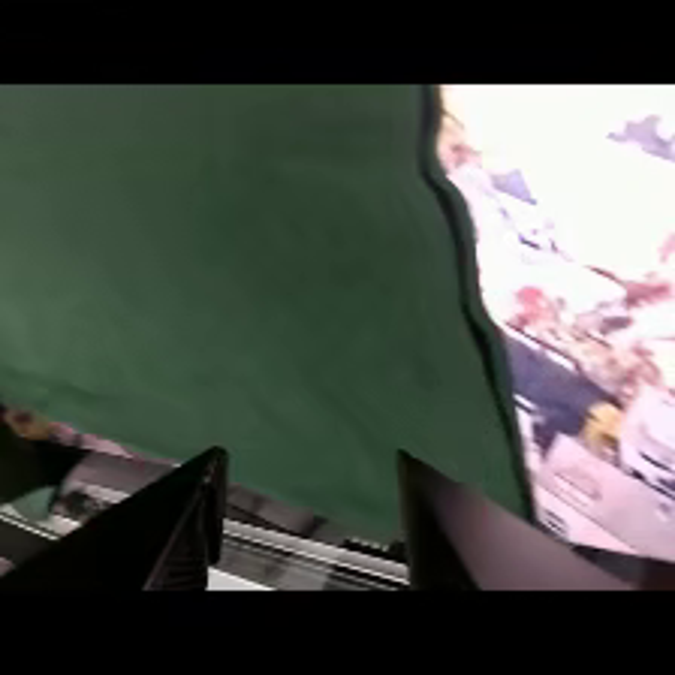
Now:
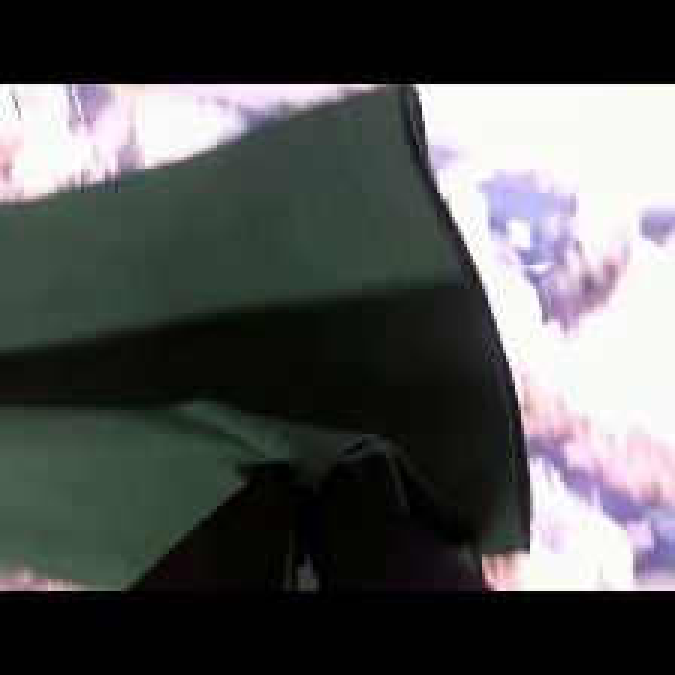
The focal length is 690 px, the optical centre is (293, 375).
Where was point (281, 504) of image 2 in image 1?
on the gripper
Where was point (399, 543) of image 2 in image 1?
on the gripper
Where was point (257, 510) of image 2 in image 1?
on the gripper
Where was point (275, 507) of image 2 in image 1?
on the gripper
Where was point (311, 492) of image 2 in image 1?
on the gripper
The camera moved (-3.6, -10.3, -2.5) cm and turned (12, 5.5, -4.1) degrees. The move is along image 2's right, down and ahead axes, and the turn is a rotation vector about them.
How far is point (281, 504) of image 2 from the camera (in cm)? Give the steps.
Same point in image 1: it moves with the camera, so can't triangulate
Depth by eye ≈ 12.9 cm
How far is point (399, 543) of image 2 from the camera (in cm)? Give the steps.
Same point in image 1: it moves with the camera, so can't triangulate
Depth by eye ≈ 11.3 cm
